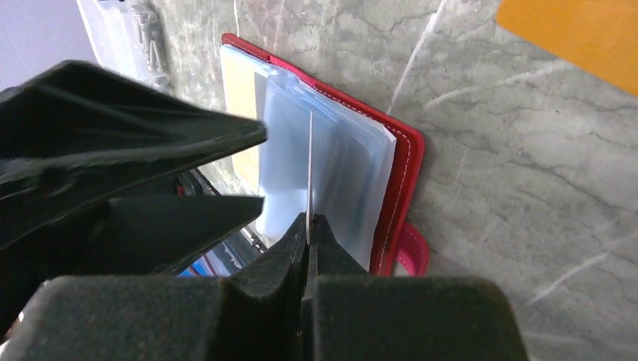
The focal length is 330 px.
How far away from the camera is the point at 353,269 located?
83mm

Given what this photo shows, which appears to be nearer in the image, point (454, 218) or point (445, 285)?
point (445, 285)

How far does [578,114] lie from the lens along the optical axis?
0.249ft

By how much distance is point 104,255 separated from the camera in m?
0.14

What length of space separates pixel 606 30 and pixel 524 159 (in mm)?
34

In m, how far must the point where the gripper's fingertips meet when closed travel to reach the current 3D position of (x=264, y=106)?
0.07

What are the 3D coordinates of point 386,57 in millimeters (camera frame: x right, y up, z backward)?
(22, 43, -115)

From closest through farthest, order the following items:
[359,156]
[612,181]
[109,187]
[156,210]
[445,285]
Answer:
[445,285] → [612,181] → [109,187] → [359,156] → [156,210]

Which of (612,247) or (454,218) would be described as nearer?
(612,247)

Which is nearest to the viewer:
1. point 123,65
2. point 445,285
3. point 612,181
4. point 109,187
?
point 445,285

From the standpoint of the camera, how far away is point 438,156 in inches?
4.40

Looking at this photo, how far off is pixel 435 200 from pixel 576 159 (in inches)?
1.84

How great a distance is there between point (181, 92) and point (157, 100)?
22.1cm

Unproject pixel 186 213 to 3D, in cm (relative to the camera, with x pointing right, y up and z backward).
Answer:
(-6.9, -1.7, -16.3)

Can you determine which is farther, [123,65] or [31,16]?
[31,16]

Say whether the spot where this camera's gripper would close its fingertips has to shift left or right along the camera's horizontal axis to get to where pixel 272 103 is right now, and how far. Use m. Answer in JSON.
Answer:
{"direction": "left", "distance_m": 0.020}

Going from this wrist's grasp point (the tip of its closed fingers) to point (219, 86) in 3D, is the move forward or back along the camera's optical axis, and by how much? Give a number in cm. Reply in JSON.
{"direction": "forward", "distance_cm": 10.1}

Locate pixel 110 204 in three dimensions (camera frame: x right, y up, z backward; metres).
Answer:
(-0.107, -0.013, -0.162)

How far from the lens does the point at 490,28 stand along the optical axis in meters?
0.09

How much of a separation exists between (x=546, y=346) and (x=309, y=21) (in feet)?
0.49

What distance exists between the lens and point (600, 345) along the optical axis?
0.09 meters

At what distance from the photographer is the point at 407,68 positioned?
110 mm

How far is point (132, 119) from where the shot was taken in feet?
0.41

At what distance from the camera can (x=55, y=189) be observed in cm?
9.1

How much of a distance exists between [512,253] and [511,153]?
32mm

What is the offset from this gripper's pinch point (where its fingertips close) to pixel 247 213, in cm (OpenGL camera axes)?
(-3.4, 0.1, -1.8)
